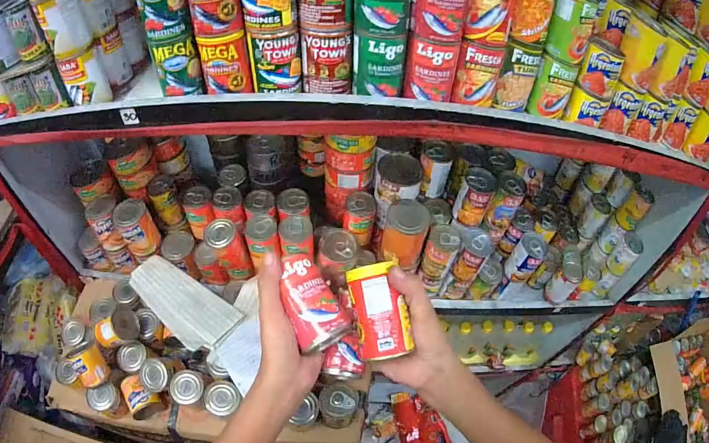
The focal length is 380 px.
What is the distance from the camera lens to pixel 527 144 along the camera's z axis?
1.314ft

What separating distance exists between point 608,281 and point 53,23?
1023 mm

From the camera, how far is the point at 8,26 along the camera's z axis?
0.245 metres

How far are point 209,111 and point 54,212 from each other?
17.34 inches

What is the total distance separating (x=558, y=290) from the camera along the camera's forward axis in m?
0.657

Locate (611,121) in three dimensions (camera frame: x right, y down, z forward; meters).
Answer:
(0.330, -0.124, 0.378)

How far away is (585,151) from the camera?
0.401 meters

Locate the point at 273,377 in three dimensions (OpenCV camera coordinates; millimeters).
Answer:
(-66, 134, 298)

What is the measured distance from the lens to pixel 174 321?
0.506 m

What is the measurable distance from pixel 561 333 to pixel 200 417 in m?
0.961

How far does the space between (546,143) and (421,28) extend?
204mm

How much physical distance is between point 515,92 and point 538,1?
0.363 ft

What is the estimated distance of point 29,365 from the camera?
0.546 meters

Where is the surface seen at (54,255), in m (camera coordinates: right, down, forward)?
(-0.586, 0.063, 0.566)

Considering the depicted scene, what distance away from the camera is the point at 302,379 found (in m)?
0.310

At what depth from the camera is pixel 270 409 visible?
0.290 m

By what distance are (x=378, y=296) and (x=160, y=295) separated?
0.389 metres

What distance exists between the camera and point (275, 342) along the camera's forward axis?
30.6 cm
